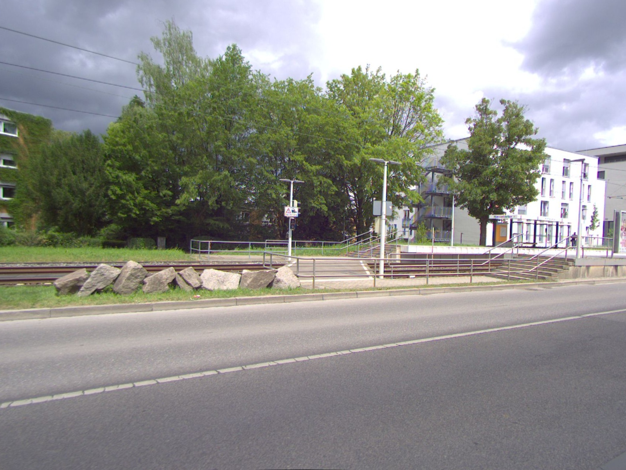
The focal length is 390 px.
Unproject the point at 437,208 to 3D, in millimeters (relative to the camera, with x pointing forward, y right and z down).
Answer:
(53748, 17149, -3439)

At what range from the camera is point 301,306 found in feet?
26.5

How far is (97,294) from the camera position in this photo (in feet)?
24.1

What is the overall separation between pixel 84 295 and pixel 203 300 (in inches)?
86.2

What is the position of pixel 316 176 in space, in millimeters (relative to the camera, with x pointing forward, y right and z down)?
(32729, 315, -4761)

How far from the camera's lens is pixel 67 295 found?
7063mm

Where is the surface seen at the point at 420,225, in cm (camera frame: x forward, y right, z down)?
(4679, 1290, -113)

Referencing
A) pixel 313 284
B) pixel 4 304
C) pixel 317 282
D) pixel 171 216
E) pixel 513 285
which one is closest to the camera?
pixel 4 304

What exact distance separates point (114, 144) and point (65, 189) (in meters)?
4.75

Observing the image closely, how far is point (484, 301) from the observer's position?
943 cm

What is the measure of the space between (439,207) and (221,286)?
48.9 m

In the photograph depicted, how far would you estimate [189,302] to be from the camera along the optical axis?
776cm

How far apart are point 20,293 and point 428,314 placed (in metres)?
7.77

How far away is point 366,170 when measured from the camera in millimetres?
34693

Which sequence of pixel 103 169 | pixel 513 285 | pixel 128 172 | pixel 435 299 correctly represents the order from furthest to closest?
pixel 128 172 → pixel 103 169 → pixel 513 285 → pixel 435 299

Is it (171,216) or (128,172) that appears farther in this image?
(171,216)

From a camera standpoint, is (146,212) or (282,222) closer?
(146,212)

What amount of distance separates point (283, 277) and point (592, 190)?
67.1 m

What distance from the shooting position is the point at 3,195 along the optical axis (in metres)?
31.9

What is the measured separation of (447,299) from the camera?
9506 mm

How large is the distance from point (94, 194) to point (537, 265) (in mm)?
27297

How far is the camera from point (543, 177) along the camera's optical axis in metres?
53.5

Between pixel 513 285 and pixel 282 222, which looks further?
pixel 282 222
